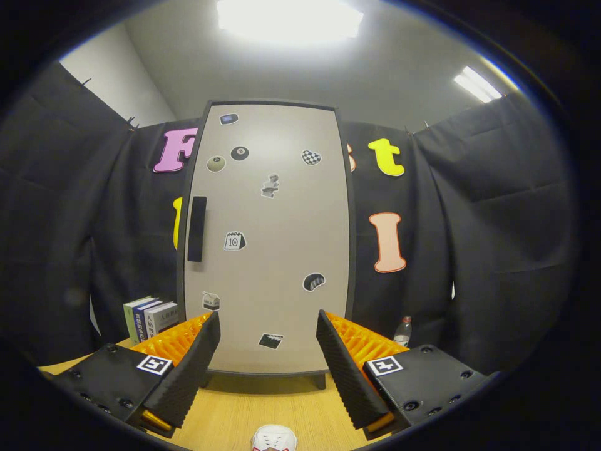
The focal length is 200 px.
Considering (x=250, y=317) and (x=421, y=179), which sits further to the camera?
(x=421, y=179)

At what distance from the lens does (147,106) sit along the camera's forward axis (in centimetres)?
122.7

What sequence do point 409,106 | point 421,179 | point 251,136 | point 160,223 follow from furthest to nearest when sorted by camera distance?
point 409,106 → point 421,179 → point 160,223 → point 251,136

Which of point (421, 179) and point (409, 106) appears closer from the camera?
point (421, 179)

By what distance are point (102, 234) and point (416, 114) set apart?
114.39 inches

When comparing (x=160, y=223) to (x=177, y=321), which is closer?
(x=177, y=321)

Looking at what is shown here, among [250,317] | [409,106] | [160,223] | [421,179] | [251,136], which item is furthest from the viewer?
[409,106]

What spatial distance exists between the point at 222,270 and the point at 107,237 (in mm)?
801

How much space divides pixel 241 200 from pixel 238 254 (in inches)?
5.10

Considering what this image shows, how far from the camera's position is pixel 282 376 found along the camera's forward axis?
1.161 ft

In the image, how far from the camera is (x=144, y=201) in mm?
761

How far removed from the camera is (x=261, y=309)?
386 mm

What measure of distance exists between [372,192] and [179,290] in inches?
36.60

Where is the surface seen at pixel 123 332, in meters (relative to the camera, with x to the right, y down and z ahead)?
(-0.827, 0.589, 0.559)

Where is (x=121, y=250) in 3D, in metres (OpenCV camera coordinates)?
(-0.808, 0.122, 0.668)

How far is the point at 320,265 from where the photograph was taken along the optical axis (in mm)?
424

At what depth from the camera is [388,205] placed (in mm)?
951

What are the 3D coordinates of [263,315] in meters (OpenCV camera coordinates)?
(-0.073, 0.214, 0.384)

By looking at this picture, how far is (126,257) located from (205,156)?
70.3 cm

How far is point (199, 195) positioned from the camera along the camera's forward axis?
401 millimetres

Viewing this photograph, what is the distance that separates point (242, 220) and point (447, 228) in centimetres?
97.6

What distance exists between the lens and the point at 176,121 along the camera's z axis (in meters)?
0.923

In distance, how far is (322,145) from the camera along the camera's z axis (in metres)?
0.476
